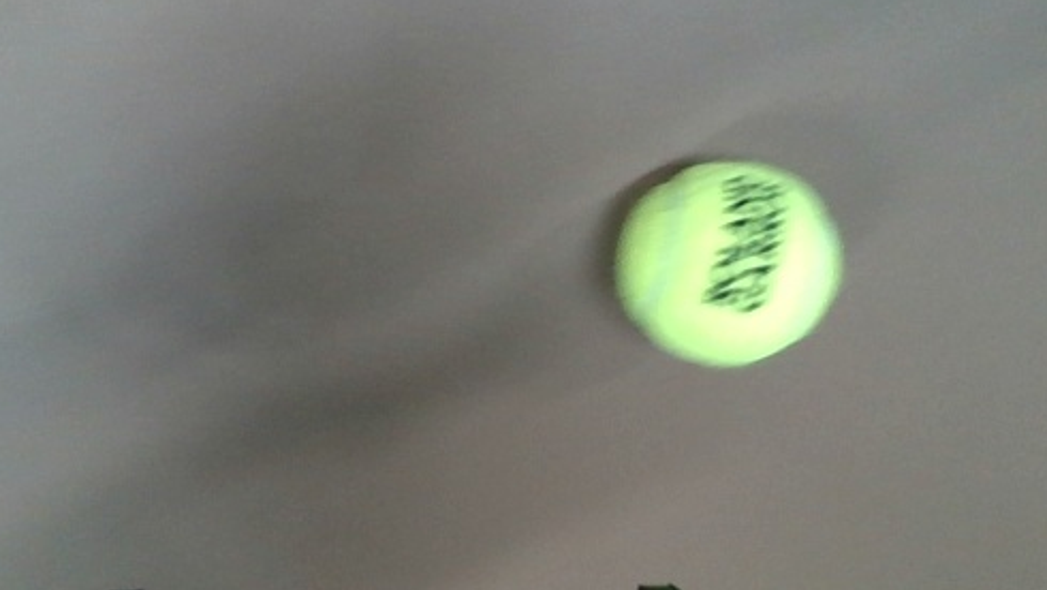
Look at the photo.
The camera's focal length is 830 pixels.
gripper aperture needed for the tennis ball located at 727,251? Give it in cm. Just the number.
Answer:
7.1
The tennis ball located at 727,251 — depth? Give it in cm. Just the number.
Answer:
25.7
